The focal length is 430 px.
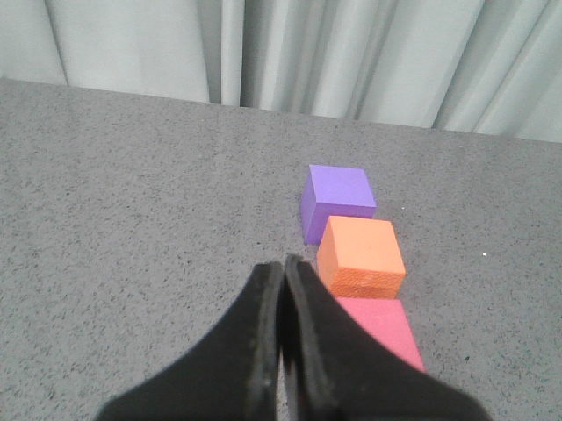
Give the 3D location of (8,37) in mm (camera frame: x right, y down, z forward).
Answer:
(-350, -199, 559)

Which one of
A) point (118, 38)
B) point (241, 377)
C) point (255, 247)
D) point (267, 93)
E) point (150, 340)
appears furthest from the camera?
point (267, 93)

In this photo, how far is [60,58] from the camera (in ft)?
1.941

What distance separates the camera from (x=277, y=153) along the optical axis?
567 mm

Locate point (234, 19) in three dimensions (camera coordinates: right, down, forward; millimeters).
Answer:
(-61, -225, 564)

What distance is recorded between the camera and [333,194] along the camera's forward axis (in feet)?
1.399

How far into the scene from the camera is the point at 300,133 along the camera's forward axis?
0.610 m

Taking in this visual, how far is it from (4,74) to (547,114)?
79.3 cm

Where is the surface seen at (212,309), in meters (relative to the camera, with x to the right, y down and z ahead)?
(-0.060, 0.101, 0.376)

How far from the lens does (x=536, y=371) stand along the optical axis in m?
0.378

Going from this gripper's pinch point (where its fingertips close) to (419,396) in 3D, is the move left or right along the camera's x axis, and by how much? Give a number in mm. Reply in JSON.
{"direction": "right", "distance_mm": 18}

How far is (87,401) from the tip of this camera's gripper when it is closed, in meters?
0.259

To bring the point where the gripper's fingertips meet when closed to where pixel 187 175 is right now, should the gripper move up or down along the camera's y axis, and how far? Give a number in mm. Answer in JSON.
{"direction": "up", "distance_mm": 53}

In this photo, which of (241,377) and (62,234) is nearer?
(241,377)

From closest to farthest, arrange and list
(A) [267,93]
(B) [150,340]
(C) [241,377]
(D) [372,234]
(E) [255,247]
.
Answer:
1. (C) [241,377]
2. (B) [150,340]
3. (D) [372,234]
4. (E) [255,247]
5. (A) [267,93]

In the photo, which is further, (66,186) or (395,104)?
(395,104)

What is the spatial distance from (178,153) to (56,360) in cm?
27.4

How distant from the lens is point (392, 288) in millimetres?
373

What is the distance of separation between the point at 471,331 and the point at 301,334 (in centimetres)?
37.8

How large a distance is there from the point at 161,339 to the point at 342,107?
0.441 meters

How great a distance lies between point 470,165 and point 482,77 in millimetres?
126

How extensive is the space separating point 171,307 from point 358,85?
1.444ft

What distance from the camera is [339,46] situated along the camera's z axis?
592 millimetres

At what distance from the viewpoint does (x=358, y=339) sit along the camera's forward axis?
7.4 cm

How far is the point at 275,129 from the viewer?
0.607 metres

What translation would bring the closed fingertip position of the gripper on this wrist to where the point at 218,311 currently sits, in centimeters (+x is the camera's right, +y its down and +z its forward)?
(-5.4, 7.0, 25.8)

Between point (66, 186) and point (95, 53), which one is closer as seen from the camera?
point (66, 186)
